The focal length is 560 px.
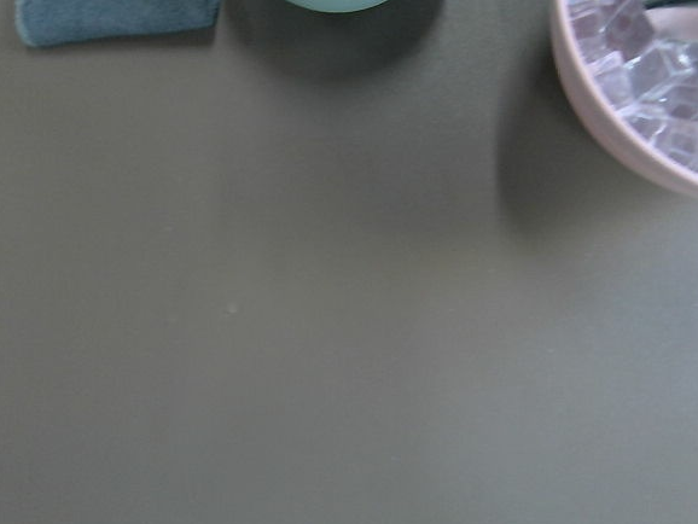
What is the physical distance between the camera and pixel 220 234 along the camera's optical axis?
1.108 ft

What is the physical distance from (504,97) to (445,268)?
4.21 inches

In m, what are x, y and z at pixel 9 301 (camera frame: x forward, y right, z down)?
(0.349, -0.209, 0.024)

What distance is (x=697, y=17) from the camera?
0.797 feet

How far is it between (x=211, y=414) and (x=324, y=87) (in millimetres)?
206

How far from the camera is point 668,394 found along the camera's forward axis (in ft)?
1.005

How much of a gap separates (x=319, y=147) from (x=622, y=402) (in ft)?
0.742

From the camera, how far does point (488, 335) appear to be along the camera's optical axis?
318 millimetres

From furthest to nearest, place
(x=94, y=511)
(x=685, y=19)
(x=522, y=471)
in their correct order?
(x=94, y=511), (x=522, y=471), (x=685, y=19)

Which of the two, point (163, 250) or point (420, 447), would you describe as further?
point (163, 250)

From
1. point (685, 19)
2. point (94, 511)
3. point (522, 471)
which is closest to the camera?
point (685, 19)

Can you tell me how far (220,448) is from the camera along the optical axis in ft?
1.086

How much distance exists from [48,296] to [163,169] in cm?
10.5

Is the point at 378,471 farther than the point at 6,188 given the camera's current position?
No

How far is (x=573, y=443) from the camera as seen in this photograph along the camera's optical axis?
0.310m

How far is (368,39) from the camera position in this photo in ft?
1.097

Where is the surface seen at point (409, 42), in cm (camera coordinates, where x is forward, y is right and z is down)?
(33.2, 3.7, -13.2)

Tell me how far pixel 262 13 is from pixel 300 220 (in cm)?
13.1

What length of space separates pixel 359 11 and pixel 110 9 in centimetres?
15.2

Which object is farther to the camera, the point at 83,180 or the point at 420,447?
the point at 83,180

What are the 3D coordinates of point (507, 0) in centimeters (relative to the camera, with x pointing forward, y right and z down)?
(32.7, 9.5, -15.6)

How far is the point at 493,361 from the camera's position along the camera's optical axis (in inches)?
12.49

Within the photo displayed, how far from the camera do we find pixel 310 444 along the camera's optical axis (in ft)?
1.068
